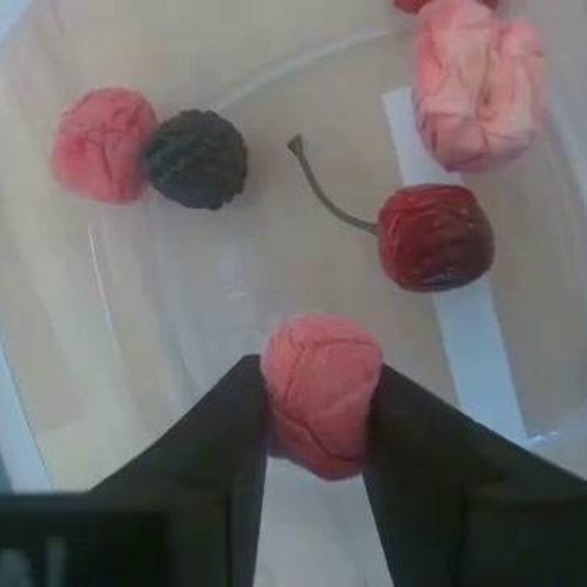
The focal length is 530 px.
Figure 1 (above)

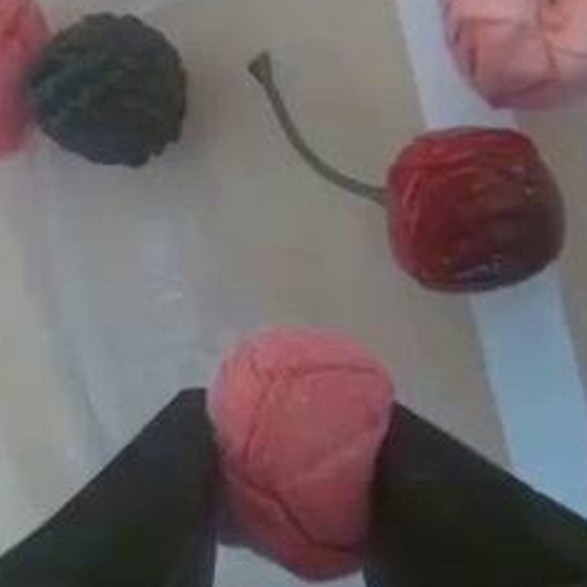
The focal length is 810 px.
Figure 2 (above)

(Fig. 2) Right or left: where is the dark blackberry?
left

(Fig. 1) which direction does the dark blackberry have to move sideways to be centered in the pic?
right

